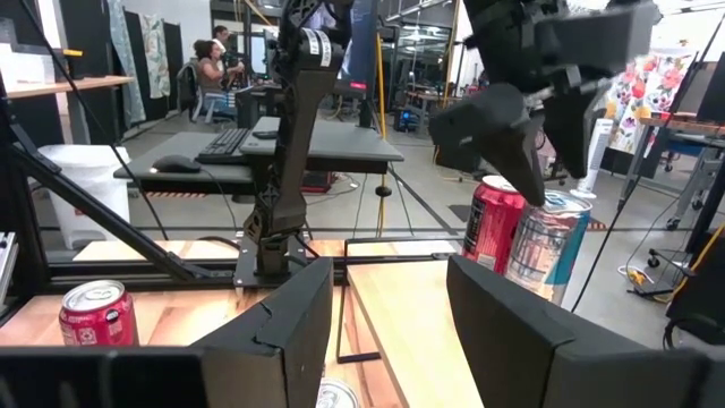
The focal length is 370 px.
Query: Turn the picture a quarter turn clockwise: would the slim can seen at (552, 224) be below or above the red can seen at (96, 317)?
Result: Below.
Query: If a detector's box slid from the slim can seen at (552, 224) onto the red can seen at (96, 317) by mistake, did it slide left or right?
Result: Left.
